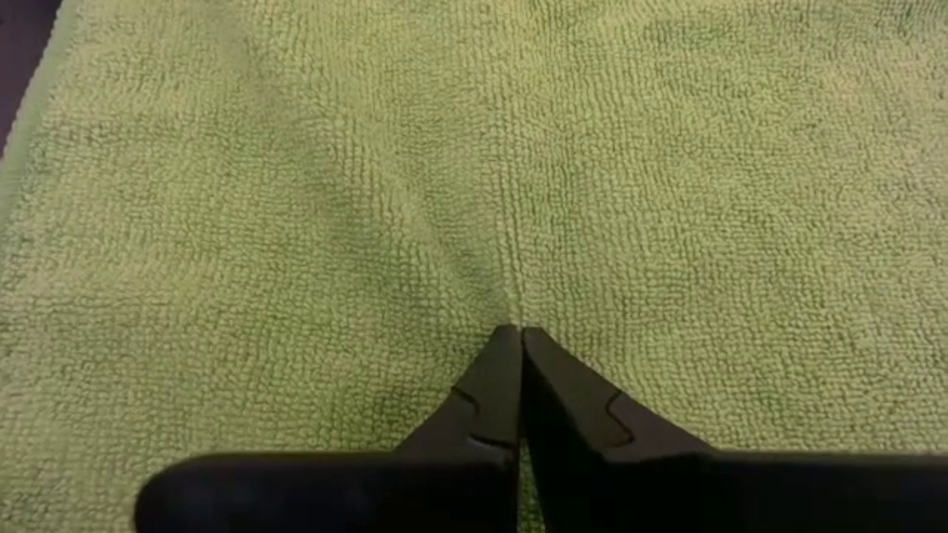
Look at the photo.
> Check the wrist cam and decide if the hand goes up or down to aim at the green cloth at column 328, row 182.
up
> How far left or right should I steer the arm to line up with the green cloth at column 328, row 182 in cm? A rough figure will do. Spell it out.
left by five centimetres
